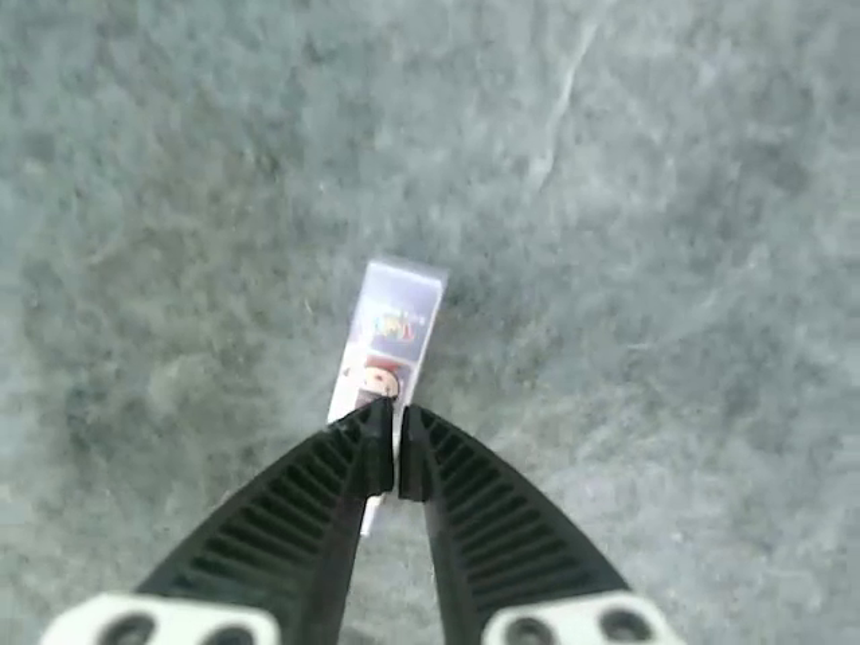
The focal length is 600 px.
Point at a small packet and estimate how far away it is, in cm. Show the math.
Location: (401, 292)
Endpoints: (347, 343), (421, 364)
Span in pixels = √((421 - 347)² + (364 - 343)²) = 77 px
Real span ≈ 1.7 cm
Depth = focal length · real span / span in pixels = 600 · 1.7 / 77 = 13.2 cm
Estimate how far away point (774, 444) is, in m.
0.138
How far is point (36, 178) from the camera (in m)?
0.135
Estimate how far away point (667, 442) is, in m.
0.139
